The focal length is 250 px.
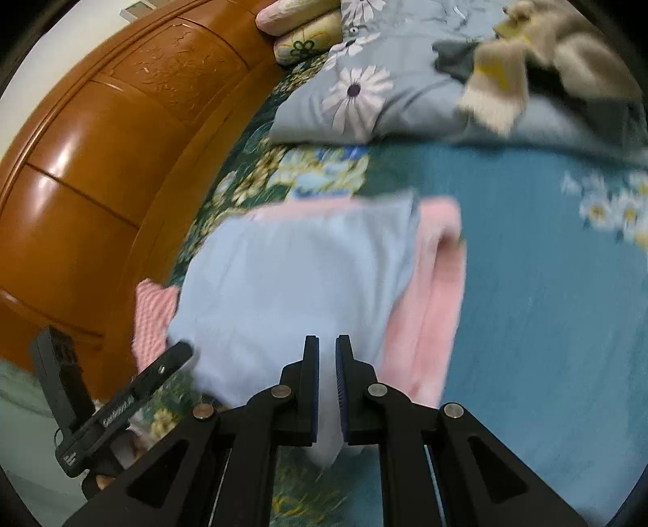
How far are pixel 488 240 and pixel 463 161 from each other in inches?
4.53

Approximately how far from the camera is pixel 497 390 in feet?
0.500

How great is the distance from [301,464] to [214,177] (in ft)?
2.197

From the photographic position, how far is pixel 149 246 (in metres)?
0.482

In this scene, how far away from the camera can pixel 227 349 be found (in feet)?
0.640

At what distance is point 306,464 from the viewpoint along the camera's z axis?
0.694ft

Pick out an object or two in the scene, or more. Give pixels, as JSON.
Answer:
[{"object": "blue garment", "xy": [291, 283]}, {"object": "wooden headboard", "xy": [100, 162]}]

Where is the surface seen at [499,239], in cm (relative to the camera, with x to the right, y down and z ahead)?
(17.5, -3.7, 19.8)

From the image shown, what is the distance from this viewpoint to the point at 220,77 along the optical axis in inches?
20.86

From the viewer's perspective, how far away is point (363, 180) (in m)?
0.318

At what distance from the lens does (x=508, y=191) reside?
0.674ft

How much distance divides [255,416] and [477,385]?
187mm

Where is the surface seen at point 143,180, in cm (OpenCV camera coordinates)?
(-42.0, -22.7, 43.9)

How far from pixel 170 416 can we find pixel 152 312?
8.71 inches

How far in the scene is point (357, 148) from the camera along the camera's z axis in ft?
1.135

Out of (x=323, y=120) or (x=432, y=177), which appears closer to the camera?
(x=432, y=177)

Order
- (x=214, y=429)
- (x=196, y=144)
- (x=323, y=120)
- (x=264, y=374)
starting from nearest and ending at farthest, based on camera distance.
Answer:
(x=214, y=429)
(x=264, y=374)
(x=323, y=120)
(x=196, y=144)

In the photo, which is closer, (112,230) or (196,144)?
(112,230)
